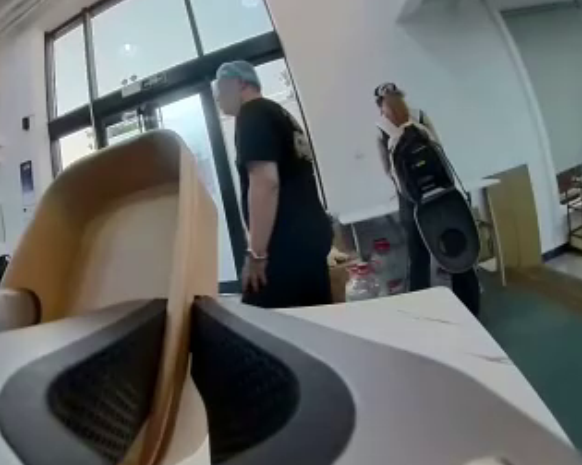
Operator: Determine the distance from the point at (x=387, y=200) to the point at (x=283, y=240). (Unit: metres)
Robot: About 1.842 metres apart.
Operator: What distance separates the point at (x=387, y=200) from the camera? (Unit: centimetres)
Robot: 262.1 centimetres, roughly.
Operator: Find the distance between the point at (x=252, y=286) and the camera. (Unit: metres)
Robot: It's 1.080 metres away.
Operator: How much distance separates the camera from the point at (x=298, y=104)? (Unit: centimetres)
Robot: The depth is 273.3 centimetres.
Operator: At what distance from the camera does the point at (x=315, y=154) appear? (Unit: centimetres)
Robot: The camera is 264.0 centimetres from the point at (x=315, y=154).
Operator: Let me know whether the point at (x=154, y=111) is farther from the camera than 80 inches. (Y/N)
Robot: Y
